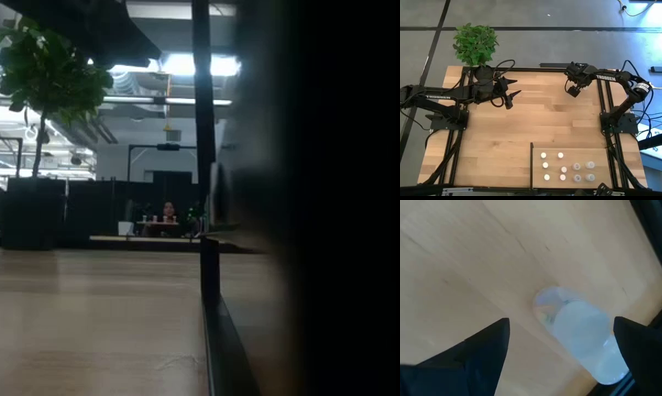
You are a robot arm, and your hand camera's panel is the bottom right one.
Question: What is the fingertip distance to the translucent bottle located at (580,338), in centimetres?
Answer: 1.3 cm

